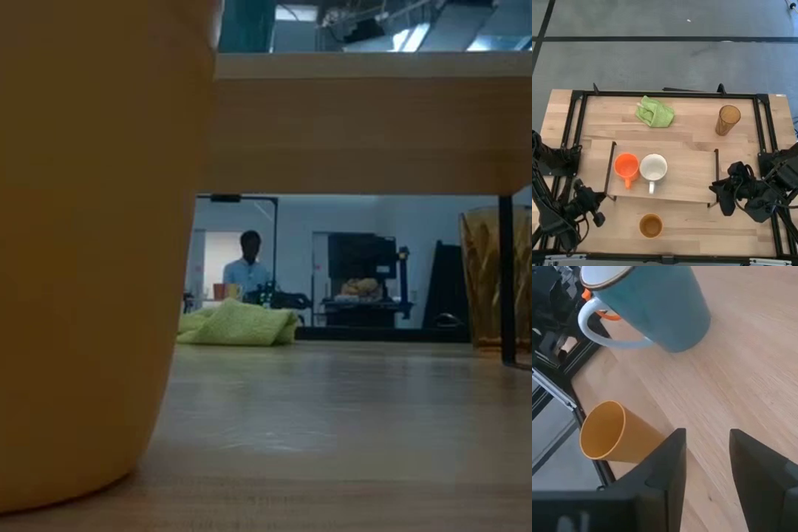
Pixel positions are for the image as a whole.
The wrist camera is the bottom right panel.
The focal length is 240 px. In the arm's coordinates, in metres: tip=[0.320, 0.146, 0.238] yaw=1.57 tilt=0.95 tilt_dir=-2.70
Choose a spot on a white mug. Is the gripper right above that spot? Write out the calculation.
White mug: pixel (651, 303)
Spot straight below the gripper: (774, 474)
Error right in the image ≈ -0.067 m
Error up in the image ≈ 0.143 m
Image right, in the arm's axes = (cos(yaw), sin(yaw)) = (cos(1.57), sin(1.57)) = (0.001, 1.000)
Image up, in the arm's axes = (-sin(yaw), cos(yaw)) = (-1.000, 0.001)
Move = error right × image right + error up × image up = -0.067 × (0.001, 1.000) + 0.143 × (-1.000, 0.001) = (-0.143, -0.067) m
Target = tip + move = (0.320, 0.146) + (-0.143, -0.067) = (0.177, 0.079) m
Length of the move = √((-0.143)² + (-0.067)²) = 0.158 m
Lined up (within 0.02 m)? 0.158 ≥ 0.02, so no
